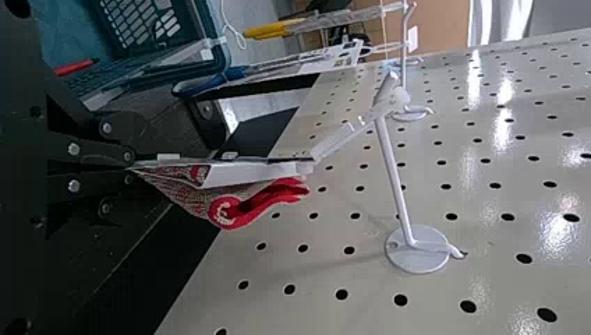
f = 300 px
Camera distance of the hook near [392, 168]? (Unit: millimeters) I'd say 137 mm.
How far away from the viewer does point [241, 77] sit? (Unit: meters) It's roughly 0.311 m from the lens.
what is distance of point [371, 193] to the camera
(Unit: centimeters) Approximately 21.6 cm.
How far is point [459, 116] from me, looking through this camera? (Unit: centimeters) About 27.7 cm.
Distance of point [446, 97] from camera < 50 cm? Yep.
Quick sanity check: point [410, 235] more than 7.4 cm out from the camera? Yep.
